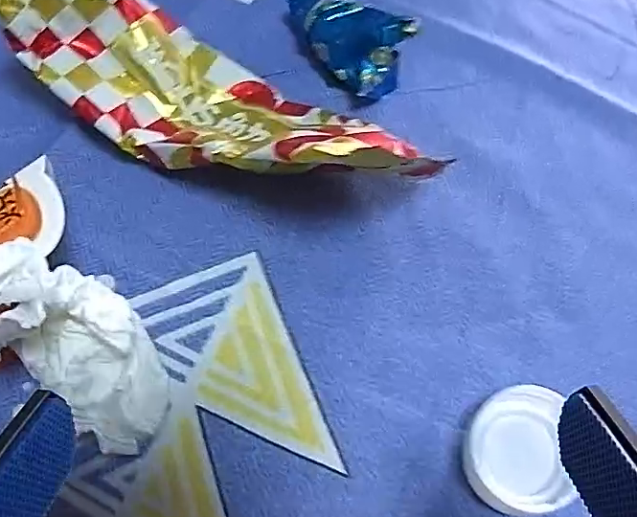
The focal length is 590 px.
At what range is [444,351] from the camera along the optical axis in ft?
0.60

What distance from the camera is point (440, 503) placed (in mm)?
156

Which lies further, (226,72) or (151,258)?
(226,72)

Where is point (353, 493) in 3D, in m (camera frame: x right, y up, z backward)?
(0.010, -0.066, -0.156)

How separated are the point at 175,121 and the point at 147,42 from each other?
0.04m

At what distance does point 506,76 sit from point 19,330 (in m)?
0.24

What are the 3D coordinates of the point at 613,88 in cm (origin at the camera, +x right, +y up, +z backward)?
(15.6, 8.9, -27.6)

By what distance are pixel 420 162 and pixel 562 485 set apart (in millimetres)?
108

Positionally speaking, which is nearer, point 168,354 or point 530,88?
point 168,354

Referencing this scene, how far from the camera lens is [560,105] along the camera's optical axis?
0.26 metres

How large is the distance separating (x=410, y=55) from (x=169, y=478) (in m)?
0.21

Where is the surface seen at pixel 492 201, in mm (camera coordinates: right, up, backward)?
(67, 22, -221)

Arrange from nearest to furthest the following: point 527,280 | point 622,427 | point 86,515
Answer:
point 622,427 < point 86,515 < point 527,280

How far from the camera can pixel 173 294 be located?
18.4cm

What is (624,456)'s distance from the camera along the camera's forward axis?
0.09 meters

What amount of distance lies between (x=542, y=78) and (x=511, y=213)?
0.317ft

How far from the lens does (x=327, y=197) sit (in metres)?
0.21

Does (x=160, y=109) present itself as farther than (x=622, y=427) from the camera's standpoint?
Yes

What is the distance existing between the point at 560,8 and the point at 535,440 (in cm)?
27.1

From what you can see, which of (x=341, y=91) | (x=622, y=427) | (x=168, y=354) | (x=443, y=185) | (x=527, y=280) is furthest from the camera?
(x=341, y=91)

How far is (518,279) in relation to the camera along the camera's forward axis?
0.20 m

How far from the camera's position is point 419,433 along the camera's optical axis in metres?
0.17

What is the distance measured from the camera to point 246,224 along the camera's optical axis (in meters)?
0.20
